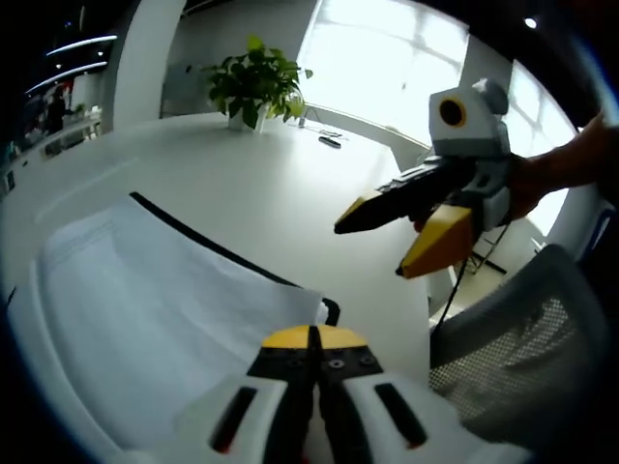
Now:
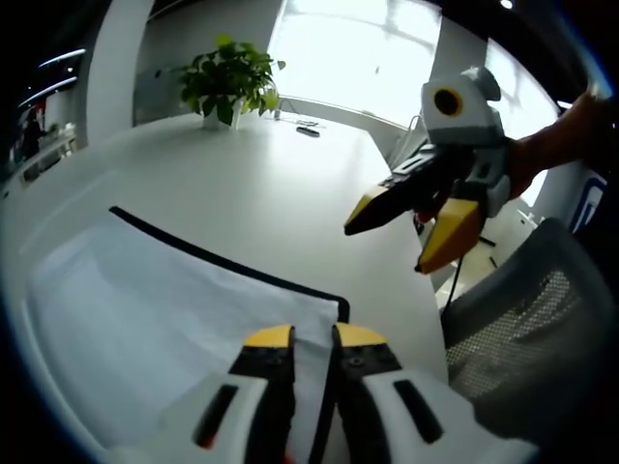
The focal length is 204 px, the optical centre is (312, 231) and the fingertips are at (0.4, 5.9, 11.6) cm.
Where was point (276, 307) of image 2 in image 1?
[274, 304]
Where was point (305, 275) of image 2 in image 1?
[306, 277]
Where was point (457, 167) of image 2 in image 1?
[459, 179]
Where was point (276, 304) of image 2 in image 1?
[273, 300]
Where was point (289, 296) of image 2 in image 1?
[284, 294]
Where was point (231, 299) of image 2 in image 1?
[237, 291]
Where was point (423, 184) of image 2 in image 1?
[421, 194]
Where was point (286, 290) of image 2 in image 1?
[284, 288]
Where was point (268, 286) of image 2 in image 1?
[268, 283]
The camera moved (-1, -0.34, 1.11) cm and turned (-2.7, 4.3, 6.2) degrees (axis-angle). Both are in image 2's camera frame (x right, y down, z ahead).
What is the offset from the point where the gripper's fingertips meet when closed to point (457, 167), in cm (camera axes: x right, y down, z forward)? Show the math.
In image 1: (459, 179)
Lens distortion: too large to triangulate
Depth: about 12.1 cm
Right of the camera: about 11.1 cm
Down from the camera: about -4.9 cm
From the fingertips = (right, down, depth) - fingertips = (11.1, -4.9, 12.1) - (0.4, 5.9, 11.6) = (10.7, -10.8, 0.5) cm
Is that point where the fingertips would close? no
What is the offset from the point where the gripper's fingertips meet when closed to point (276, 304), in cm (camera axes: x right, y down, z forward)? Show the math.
In image 1: (273, 300)
Lens distortion: small
Corrected for the turn = (273, 300) rotated by (2.7, -4.3, -6.2) degrees = (265, 295)
Shift in x = 265 - 276 = -11 px
Pixels from centre = 265 - 312 = -47 px
Depth = (focal length * move right - pixels from centre * move ahead) / shift = (204 * (-1) - (-47) * 1.11) / (-11) = (-204 - (-52.17)) / (-11) = -151.83 / (-11) = 13.8 cm
Right of the camera: about -2.6 cm
Down from the camera: about 5.2 cm
From the fingertips = (right, down, depth) - fingertips = (-2.6, 5.2, 13.8) - (0.4, 5.9, 11.6) = (-3.0, -0.7, 2.2) cm
Is that point where the fingertips would close? no
